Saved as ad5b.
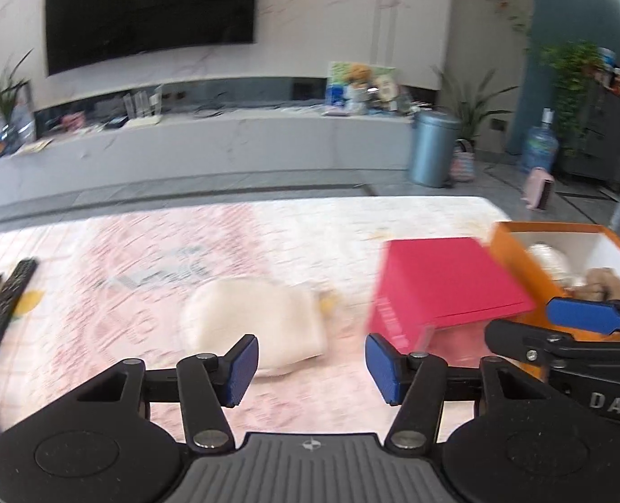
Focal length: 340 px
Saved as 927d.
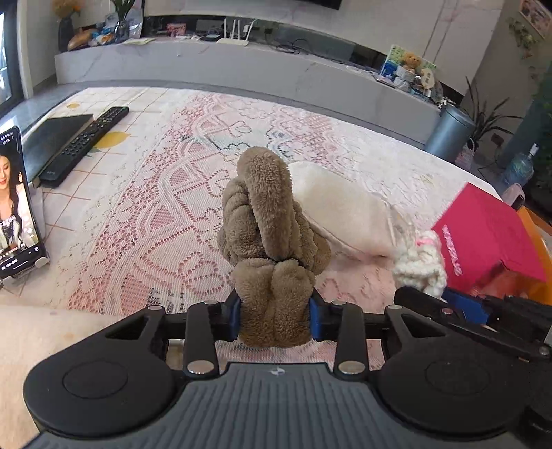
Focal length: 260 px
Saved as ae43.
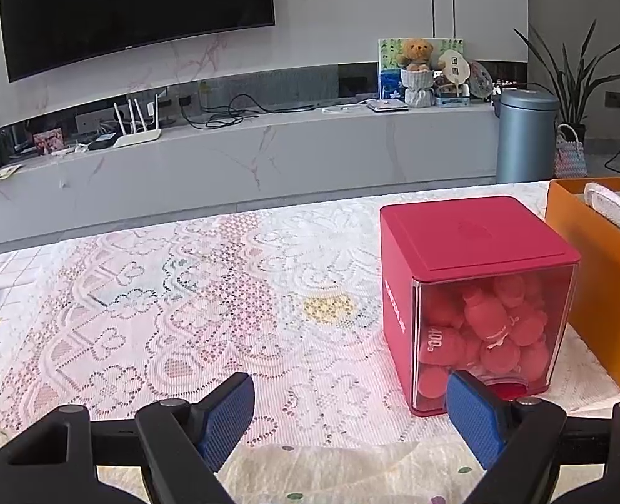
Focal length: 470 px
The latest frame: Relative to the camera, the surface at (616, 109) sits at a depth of 2.043 metres.
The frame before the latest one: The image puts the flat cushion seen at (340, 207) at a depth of 0.259 metres.
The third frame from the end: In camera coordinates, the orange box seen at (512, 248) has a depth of 0.339 metres.
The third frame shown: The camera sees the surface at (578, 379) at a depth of 0.319 metres.
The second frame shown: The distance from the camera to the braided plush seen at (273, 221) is 0.121 metres.
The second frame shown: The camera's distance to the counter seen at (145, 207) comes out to 0.260 metres.
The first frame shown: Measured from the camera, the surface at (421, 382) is 0.083 metres away.
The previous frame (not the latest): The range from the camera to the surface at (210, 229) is 0.262 metres.
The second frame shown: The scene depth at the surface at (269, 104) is 0.487 metres.
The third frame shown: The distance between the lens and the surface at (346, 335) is 0.410 metres.
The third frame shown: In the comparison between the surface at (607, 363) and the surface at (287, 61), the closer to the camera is the surface at (607, 363).
